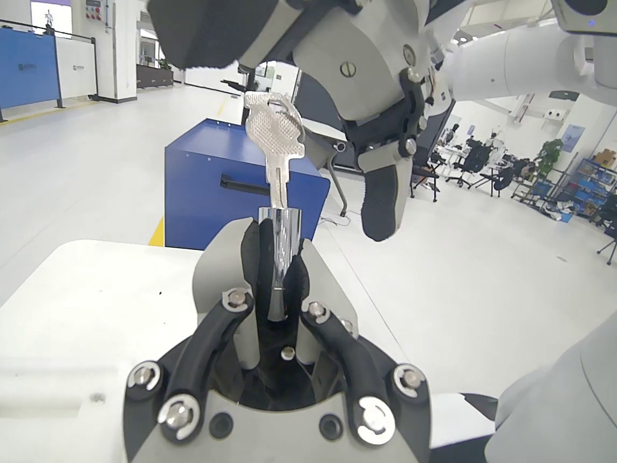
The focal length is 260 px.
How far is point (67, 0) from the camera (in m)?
3.969
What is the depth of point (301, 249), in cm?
11.6
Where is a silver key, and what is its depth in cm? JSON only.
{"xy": [274, 130], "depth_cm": 11.6}
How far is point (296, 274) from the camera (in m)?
0.107
